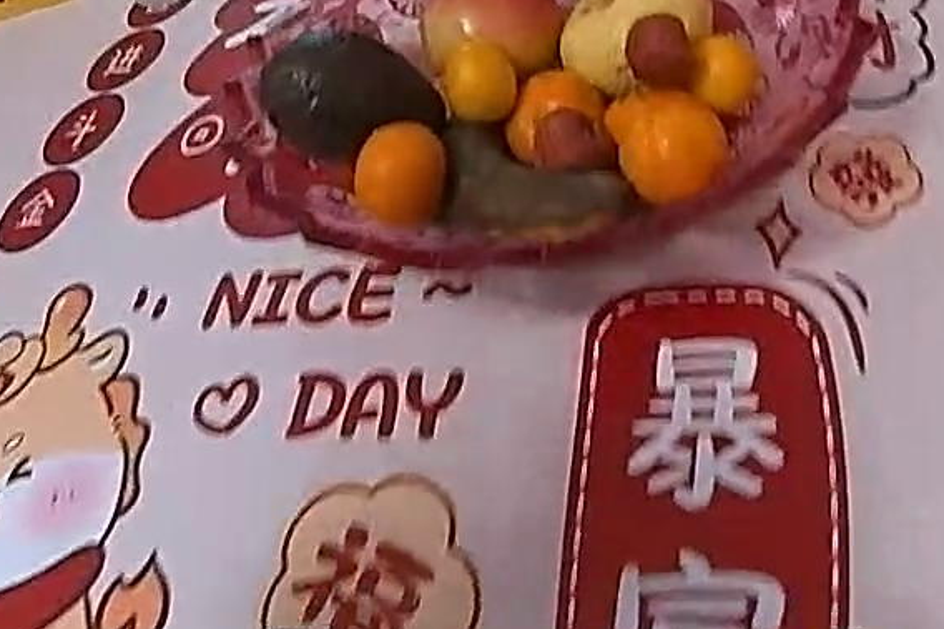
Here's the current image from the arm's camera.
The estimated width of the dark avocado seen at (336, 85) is 6.4 centimeters.
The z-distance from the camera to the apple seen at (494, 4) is 43.0 centimeters.
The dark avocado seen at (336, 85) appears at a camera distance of 38.9 centimeters.
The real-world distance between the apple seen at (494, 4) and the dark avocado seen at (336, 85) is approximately 8.8 centimeters.
